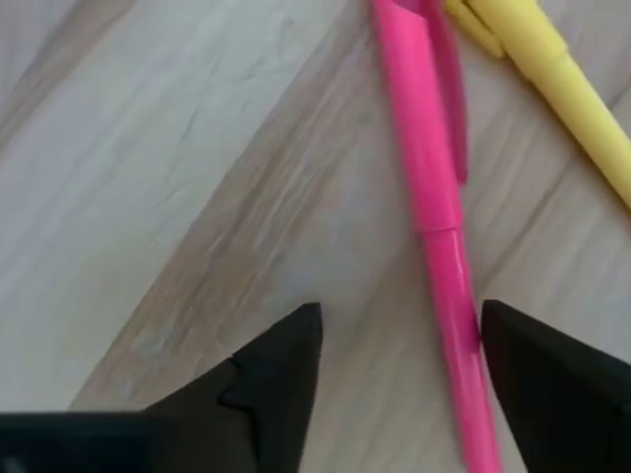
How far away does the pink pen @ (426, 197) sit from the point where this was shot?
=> About 9.9 cm from the camera.
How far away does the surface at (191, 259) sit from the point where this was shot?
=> About 10.6 cm from the camera.
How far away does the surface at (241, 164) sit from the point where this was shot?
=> About 10.3 cm from the camera.
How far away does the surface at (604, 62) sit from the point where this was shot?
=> About 10.2 cm from the camera.
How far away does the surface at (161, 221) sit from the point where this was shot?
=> About 10.4 cm from the camera.
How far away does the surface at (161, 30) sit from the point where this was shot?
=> About 9.9 cm from the camera.
